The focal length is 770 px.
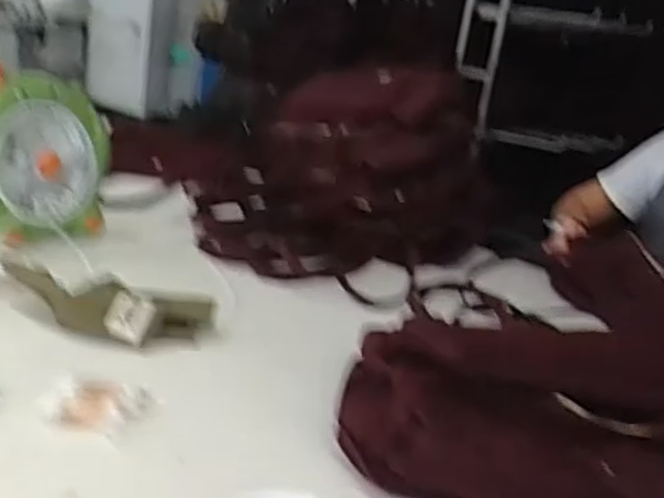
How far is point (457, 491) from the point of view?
0.664 metres

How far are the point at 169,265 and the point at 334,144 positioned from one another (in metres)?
0.366

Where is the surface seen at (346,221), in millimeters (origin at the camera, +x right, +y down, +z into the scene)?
(26, -48, 1334)

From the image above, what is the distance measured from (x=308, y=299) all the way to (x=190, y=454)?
44.1 cm

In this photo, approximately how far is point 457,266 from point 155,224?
0.547 metres

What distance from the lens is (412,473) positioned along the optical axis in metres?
0.674

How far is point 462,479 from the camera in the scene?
66.3cm

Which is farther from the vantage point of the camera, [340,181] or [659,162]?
[659,162]

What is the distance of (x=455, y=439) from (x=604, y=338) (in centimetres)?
42.2

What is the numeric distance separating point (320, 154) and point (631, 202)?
65.5 cm

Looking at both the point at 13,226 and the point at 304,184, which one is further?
the point at 304,184

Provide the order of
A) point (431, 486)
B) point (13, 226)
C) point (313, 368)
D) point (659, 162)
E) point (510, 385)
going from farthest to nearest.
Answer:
point (659, 162), point (13, 226), point (313, 368), point (510, 385), point (431, 486)

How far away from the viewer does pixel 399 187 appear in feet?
4.397

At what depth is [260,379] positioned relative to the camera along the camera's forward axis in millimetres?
858

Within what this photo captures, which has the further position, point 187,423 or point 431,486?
point 187,423

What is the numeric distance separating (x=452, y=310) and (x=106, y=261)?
542 millimetres

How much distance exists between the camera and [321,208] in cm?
136.0

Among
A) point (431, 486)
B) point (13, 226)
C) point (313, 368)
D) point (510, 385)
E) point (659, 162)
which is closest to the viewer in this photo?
point (431, 486)

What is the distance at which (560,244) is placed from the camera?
4.463ft

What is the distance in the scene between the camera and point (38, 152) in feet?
4.023

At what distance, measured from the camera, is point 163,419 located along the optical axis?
31.04 inches

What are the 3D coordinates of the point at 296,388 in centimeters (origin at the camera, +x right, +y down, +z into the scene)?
(-3.9, 15.2, 83.6)

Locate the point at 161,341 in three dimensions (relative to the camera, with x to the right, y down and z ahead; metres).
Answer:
(-0.212, 0.115, 0.955)
